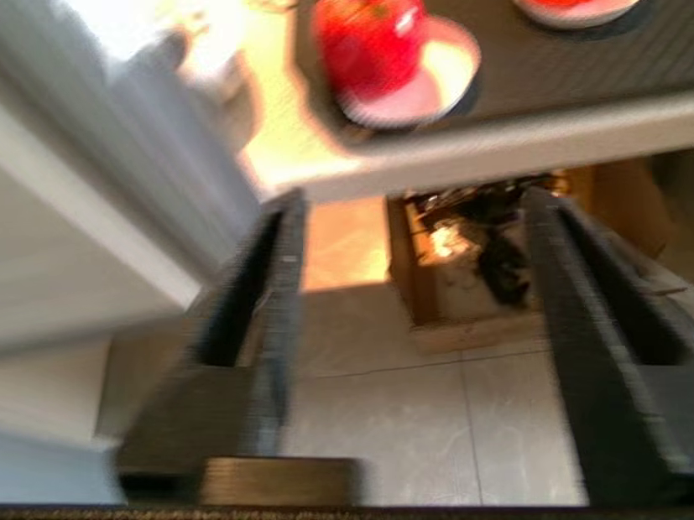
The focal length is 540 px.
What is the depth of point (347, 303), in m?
1.220
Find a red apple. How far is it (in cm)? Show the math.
Position in the image: (372, 11)
Edge pixels: (321, 52), (424, 20)
Apparent size = sqrt((424 - 321)**2 + (52 - 20)**2) = 108 px
True size ~ 7.8 cm
Depth = focal length * true size / apparent size = 540 * 7.8 / 108 = 39.0 cm
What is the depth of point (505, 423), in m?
1.043
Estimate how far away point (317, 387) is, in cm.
113.8
